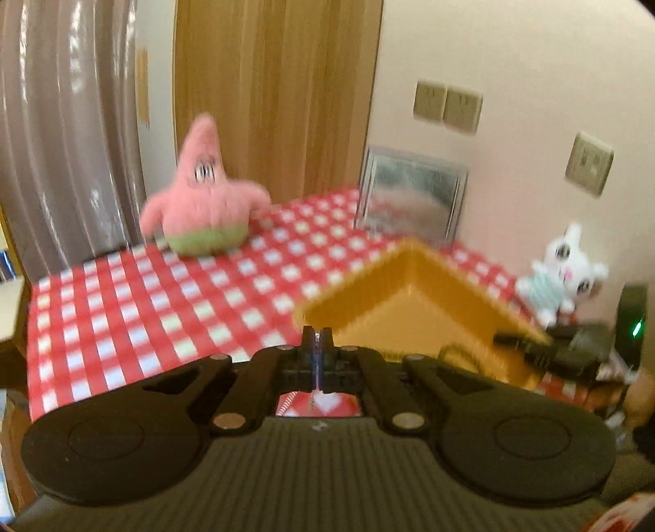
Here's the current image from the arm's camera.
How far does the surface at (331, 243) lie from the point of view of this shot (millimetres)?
It's 597 mm away.
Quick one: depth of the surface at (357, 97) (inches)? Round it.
Looks like 28 in.
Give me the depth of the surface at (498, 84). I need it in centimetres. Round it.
44 cm, roughly.
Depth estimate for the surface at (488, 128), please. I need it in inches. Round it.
It's roughly 20 in from the lens.
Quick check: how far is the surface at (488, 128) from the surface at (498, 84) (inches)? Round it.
Roughly 4 in in a straight line.
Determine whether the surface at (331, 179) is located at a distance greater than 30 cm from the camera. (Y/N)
Y
